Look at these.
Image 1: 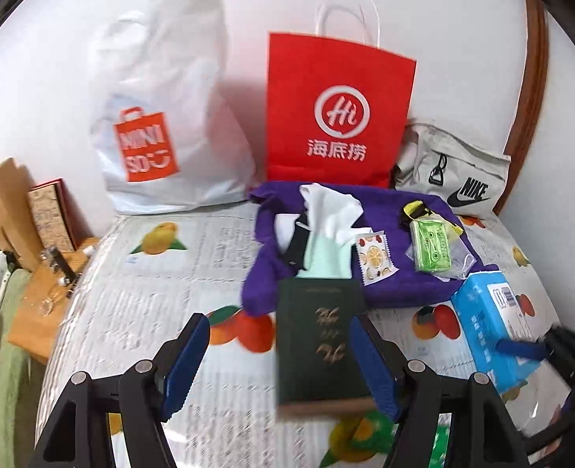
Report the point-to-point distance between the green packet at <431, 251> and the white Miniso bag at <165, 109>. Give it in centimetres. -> Approx. 38.1 cm
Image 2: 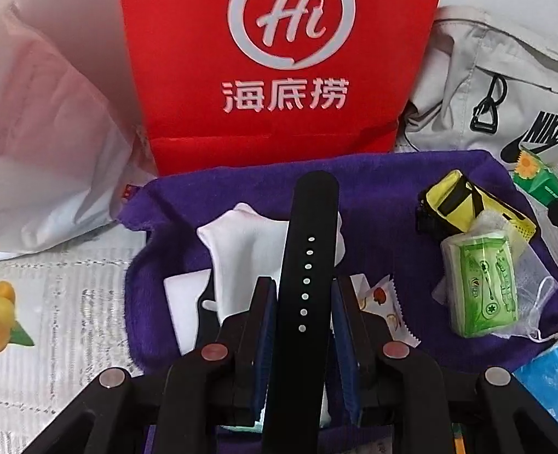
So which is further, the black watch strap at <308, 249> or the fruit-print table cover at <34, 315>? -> The fruit-print table cover
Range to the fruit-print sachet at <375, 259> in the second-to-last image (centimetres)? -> Approx. 29.8 cm
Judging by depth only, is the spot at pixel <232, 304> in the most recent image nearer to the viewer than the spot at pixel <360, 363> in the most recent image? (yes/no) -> No
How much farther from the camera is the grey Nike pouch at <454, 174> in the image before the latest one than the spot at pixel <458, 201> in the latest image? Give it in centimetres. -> 12.2 cm
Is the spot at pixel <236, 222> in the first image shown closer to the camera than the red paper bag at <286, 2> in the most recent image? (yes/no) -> No
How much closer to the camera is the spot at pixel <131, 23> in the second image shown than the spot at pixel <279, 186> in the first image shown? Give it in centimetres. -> 20.4 cm
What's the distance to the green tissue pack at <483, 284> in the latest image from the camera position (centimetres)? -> Approx. 20.5 cm
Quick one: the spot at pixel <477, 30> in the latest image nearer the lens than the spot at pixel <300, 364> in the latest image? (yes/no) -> No
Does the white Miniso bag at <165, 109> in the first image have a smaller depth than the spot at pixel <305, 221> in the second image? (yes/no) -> No
